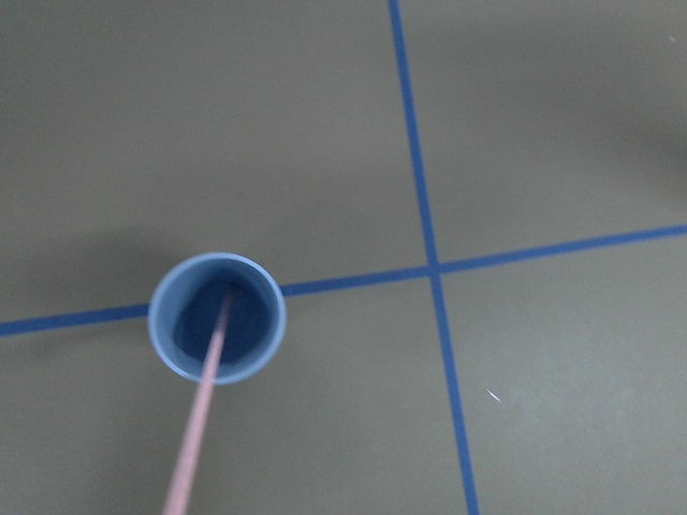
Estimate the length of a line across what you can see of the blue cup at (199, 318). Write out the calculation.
Actual size ≈ 7.9 cm
Edge pixels: (148, 318), (286, 318)
Apparent size = 286 − 148 = 138 px
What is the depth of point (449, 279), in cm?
44.2
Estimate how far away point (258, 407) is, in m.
0.398
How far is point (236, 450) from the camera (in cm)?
39.1
